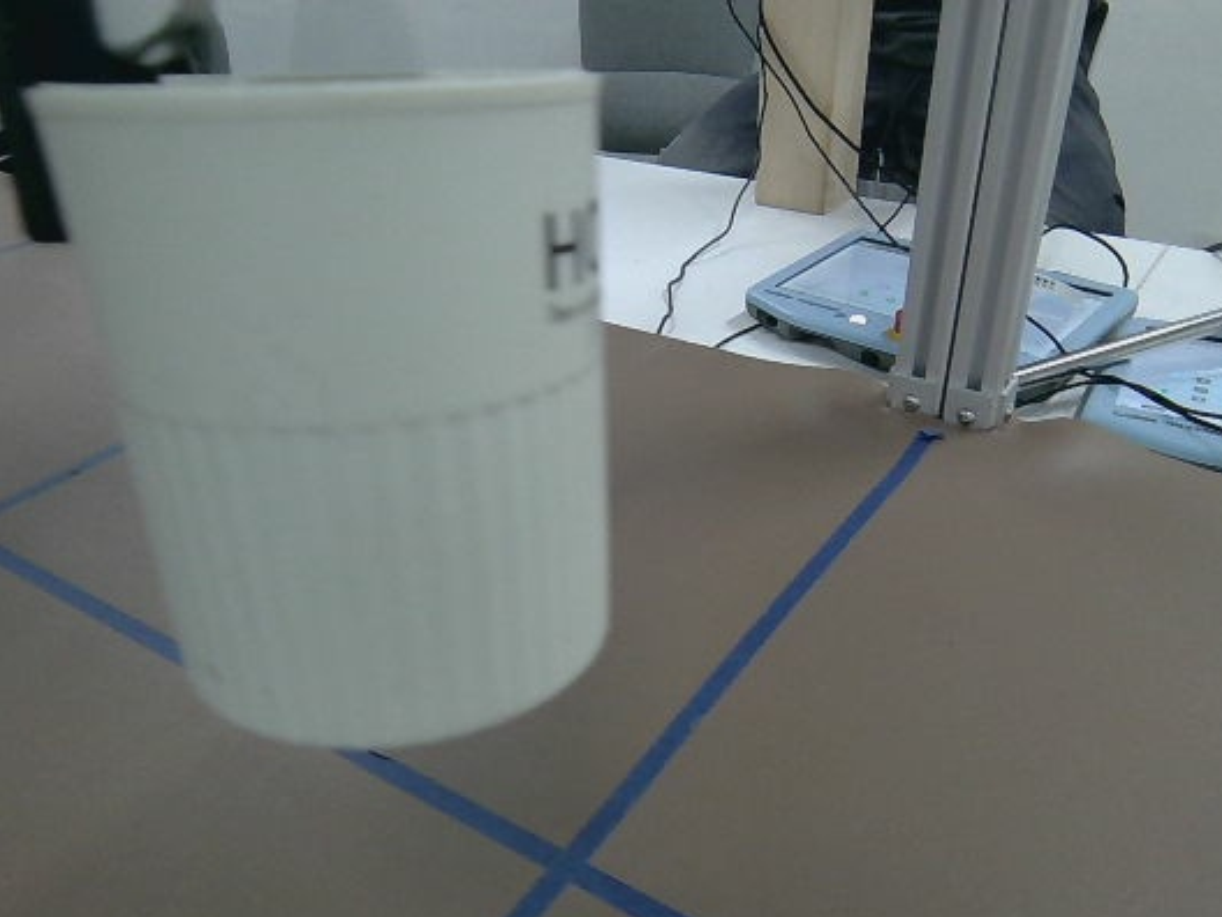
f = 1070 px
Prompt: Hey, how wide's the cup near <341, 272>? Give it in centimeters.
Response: Just about 7.3 centimeters.

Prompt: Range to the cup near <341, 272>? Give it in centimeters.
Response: Roughly 13.7 centimeters from the viewpoint.

